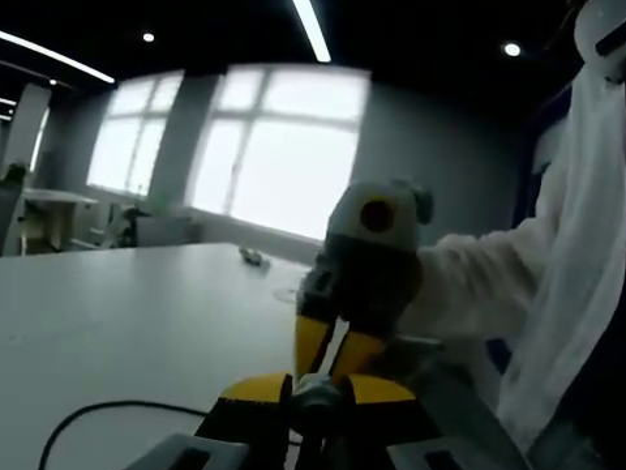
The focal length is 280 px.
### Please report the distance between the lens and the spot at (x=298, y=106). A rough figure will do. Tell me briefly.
The spot at (x=298, y=106) sits 2.5m from the camera.

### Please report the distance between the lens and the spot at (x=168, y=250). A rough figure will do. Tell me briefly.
The spot at (x=168, y=250) sits 1.4m from the camera.

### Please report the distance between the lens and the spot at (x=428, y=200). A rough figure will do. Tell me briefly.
The spot at (x=428, y=200) sits 0.2m from the camera.

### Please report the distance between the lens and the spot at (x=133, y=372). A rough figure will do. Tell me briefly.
The spot at (x=133, y=372) sits 0.4m from the camera.

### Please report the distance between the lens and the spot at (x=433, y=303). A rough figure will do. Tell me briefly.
The spot at (x=433, y=303) sits 0.3m from the camera.

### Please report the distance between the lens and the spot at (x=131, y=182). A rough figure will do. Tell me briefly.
The spot at (x=131, y=182) sits 2.9m from the camera.

